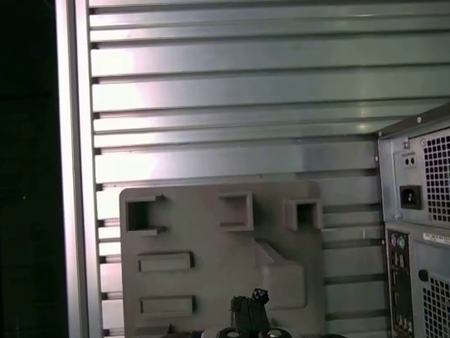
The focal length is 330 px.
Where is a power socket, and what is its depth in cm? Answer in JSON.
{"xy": [411, 196], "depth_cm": 33.0}
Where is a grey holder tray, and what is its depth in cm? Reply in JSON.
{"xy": [204, 281], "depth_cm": 35.3}
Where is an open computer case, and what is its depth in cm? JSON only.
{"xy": [448, 228], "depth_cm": 27.8}
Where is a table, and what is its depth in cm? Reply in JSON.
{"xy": [237, 87], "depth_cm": 36.9}
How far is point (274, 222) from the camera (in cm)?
35.9
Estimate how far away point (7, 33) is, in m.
1.192
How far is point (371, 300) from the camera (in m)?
0.366
